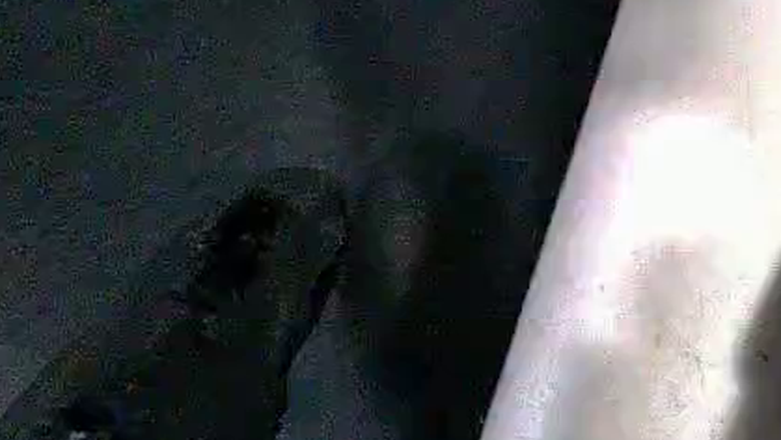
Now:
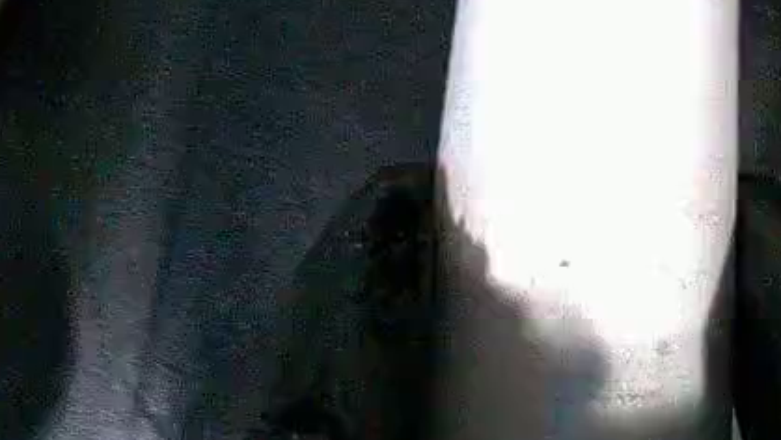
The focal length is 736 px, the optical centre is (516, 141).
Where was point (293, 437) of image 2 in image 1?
on the gripper
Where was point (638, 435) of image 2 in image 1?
out of view
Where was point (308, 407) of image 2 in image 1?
on the gripper
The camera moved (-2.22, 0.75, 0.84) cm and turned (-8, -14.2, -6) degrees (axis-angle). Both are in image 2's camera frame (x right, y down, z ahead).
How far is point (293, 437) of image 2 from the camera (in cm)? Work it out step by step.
Same point in image 1: it moves with the camera, so can't triangulate
Depth by eye ~ 6.0 cm
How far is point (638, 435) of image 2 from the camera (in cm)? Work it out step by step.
Same point in image 1: out of view, so can't triangulate
Depth by eye ~ 7.8 cm
